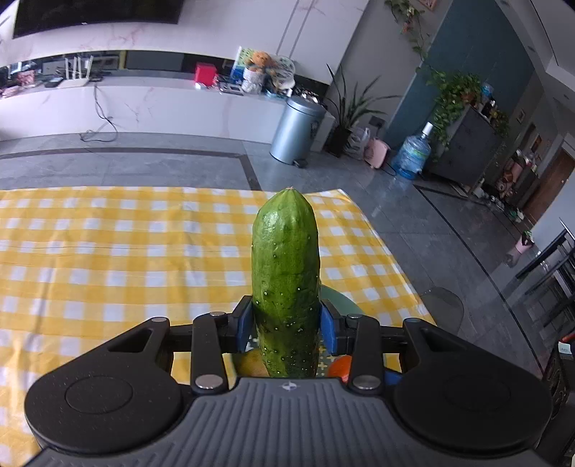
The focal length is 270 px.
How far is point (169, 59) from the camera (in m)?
1.320
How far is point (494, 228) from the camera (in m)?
2.559
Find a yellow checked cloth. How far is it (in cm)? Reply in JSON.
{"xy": [125, 252], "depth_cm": 36.3}
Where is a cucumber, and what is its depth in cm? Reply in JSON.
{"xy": [285, 277], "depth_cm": 11.4}
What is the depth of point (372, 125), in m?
2.199
